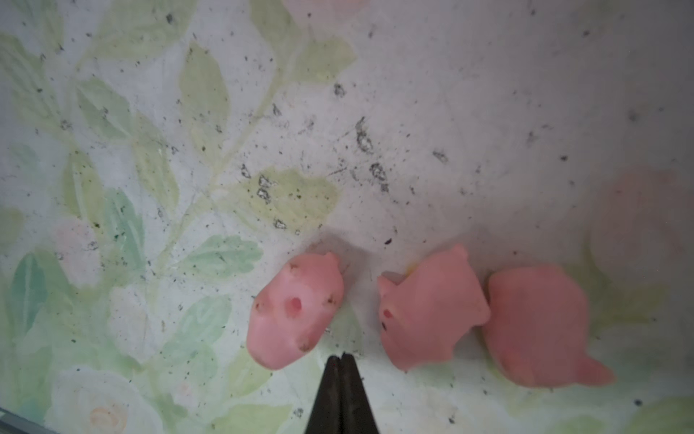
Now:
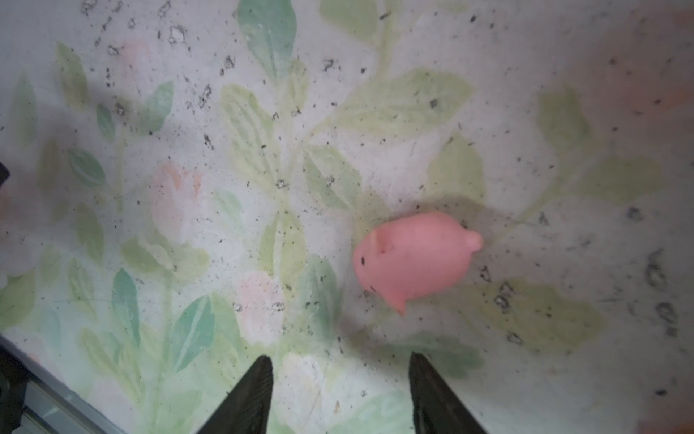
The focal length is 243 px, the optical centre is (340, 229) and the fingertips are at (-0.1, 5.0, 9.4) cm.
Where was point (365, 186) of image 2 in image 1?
[133, 111]
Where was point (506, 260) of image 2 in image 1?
[257, 154]
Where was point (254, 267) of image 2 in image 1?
[63, 213]
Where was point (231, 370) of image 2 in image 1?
[70, 318]
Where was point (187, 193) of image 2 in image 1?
out of view
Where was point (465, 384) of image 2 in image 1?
[254, 275]
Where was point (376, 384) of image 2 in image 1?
[187, 295]
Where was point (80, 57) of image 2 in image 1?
out of view
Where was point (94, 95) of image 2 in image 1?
out of view
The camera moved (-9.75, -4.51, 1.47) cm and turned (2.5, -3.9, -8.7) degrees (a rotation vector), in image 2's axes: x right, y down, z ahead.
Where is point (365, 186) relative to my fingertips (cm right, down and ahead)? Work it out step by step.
Match in image 1: (133, 111)
Lens distortion: small
Corrected for the turn = (133, 111) rotated by (-2.5, 3.9, 8.7) degrees = (182, 103)
Shift in x = 182 − 365 = -183 px
Pixels from centre = 182 − 340 = -158 px
Depth = (focal length × move right − pixels from centre × move ahead) ÷ shift = (243 × (-9.75) − (-158) × 1.47) ÷ (-183) = (-2369.25 − (-232.26)) ÷ (-183) = -2136.99 ÷ (-183) = 11.7 cm
Right of the camera ≈ 1.2 cm
Down from the camera ≈ -1.9 cm
Offset = (right, down, depth) − fingertips = (1.2, -1.9, 11.7) − (-0.1, 5.0, 9.4) = (1.3, -6.9, 2.3) cm
Between the fingers? no
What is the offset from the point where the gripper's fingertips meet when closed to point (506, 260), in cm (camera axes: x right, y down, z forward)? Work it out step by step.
Match in image 1: (257, 154)
Lens distortion: small
Corrected for the turn = (257, 154) rotated by (-2.5, 3.9, 8.7) degrees = (287, 157)
Shift in x = 287 − 506 = -219 px
Pixels from centre = 287 − 340 = -53 px
Depth = (focal length × move right − pixels from centre × move ahead) ÷ shift = (243 × (-9.75) − (-53) × 1.47) ÷ (-219) = (-2369.25 − (-77.91)) ÷ (-219) = -2291.34 ÷ (-219) = 10.5 cm
Right of the camera = (x − centre x) × depth ÷ focal length = (506 − 340) × 10.5 ÷ 243 = 7.2 cm
Down from the camera = (y − centre y) × depth ÷ focal length = (260 − 229) × 10.5 ÷ 243 = 1.3 cm
Offset = (right, down, depth) − fingertips = (7.2, 1.3, 10.5) − (-0.1, 5.0, 9.4) = (7.3, -3.7, 1.1) cm
Between the fingers? no
